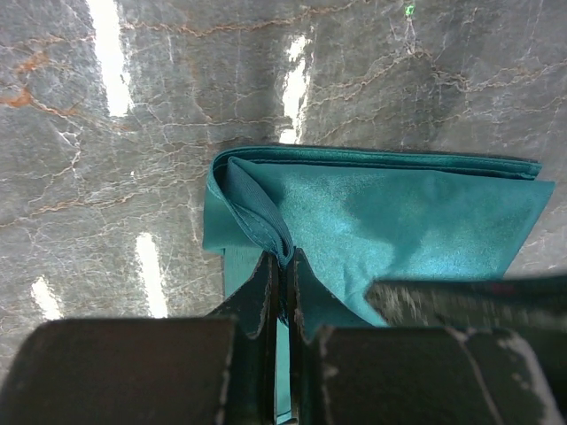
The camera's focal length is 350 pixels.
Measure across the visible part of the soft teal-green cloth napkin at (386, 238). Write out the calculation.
Physical size ~ 18.5 cm
Edge pixels: (205, 229), (521, 245)
Size in pixels = sqrt((521 - 205)**2 + (245 - 229)**2) = 316 px
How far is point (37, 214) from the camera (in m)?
0.161
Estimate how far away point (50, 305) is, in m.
0.199
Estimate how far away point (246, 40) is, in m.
0.129
